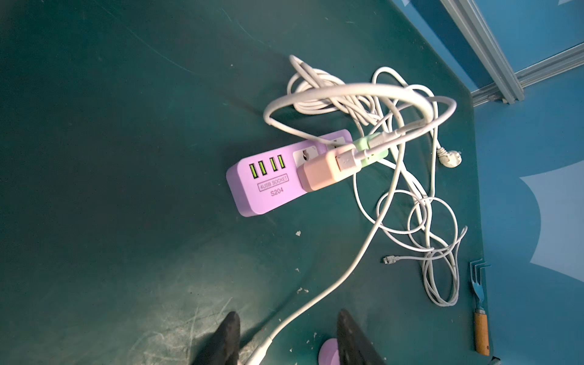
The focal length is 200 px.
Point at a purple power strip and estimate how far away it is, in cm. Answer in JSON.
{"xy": [262, 178], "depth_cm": 18.1}
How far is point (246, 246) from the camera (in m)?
0.200
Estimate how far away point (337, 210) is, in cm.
26.9
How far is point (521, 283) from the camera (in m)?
0.518
